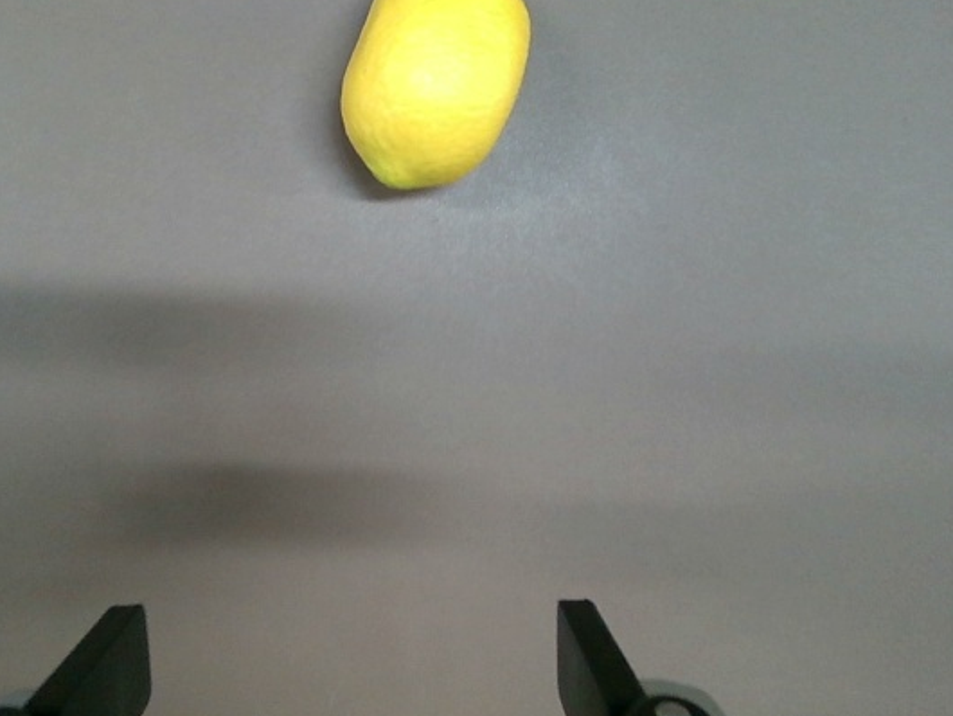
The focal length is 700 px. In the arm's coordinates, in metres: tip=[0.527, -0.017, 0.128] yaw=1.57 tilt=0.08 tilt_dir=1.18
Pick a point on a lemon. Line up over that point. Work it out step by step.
Lemon: pixel (437, 65)
Spot straight below the gripper: (347, 457)
Offset right in the image ≈ 0.030 m
Offset up in the image ≈ 0.139 m
Image right, in the arm's axes = (cos(yaw), sin(yaw)) = (cos(1.57), sin(1.57)) = (0.001, 1.000)
Image up, in the arm's axes = (-sin(yaw), cos(yaw)) = (-1.000, 0.001)
Move = offset right · image right + offset up · image up = 0.030 · (0.001, 1.000) + 0.139 · (-1.000, 0.001) = (-0.139, 0.030) m
New position = tip + move = (0.527, -0.017) + (-0.139, 0.030) = (0.388, 0.013) m
Length of the move = √((-0.139)² + 0.030²) = 0.142 m
Lined up already (within 0.02 m)? 0.142 ≥ 0.02, so no
